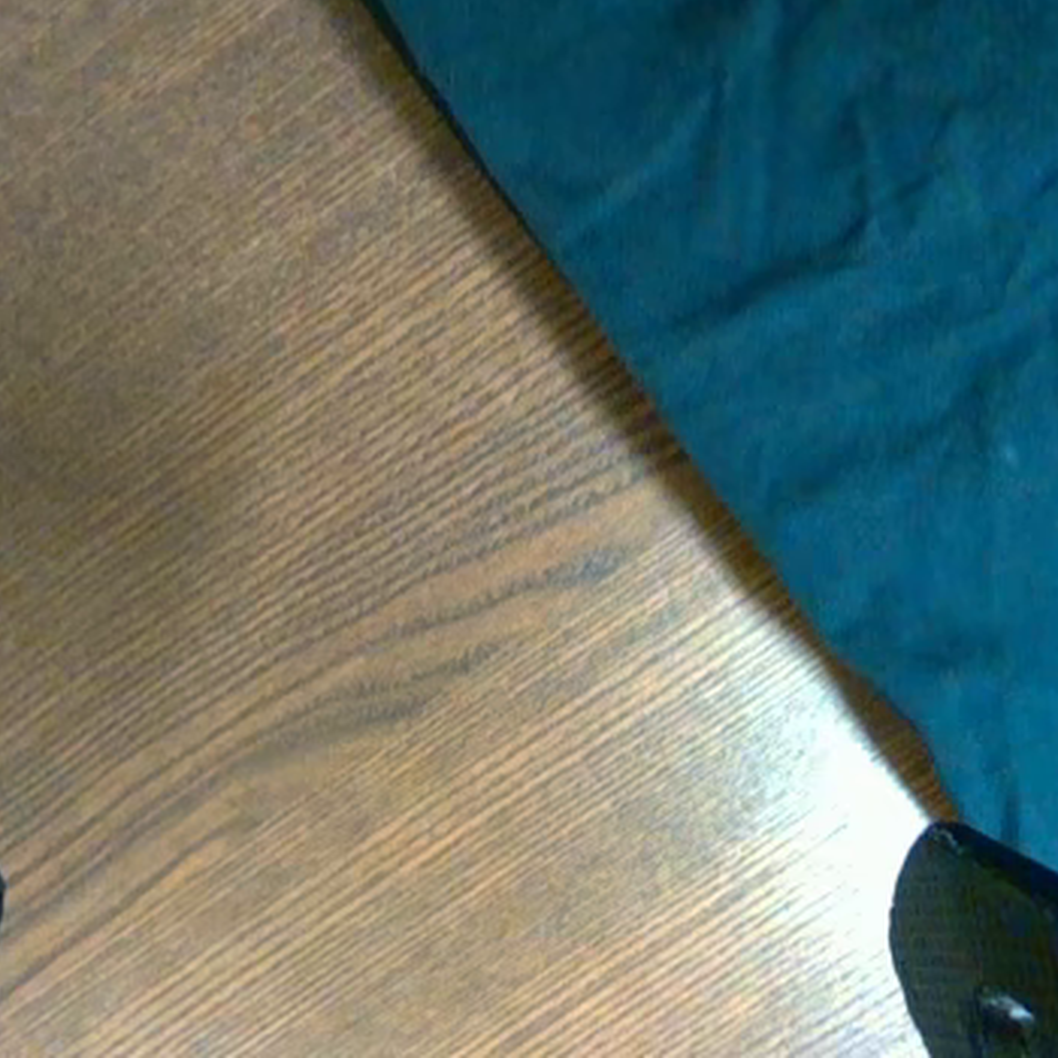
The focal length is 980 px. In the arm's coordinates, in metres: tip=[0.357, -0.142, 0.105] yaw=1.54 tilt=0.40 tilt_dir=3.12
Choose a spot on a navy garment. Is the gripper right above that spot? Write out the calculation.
Navy garment: pixel (971, 222)
Spot straight below the gripper: (446, 655)
Error right in the picture: about 0.098 m
Error up in the picture: about 0.087 m
Picture right, in the arm's axes = (cos(yaw), sin(yaw)) = (cos(1.54), sin(1.54)) = (0.031, 1.000)
Picture up, in the arm's axes = (-sin(yaw), cos(yaw)) = (-1.000, 0.031)
Move = error right * picture right + error up * picture up = 0.098 * (0.031, 1.000) + 0.087 * (-1.000, 0.031) = (-0.084, 0.101) m
Target = tip + move = (0.357, -0.142) + (-0.084, 0.101) = (0.273, -0.041) m
Distance to move = sqrt((-0.084)^2 + 0.101^2) = 0.131 m
Lined up (within 0.02 m)? 0.131 >= 0.02, so no
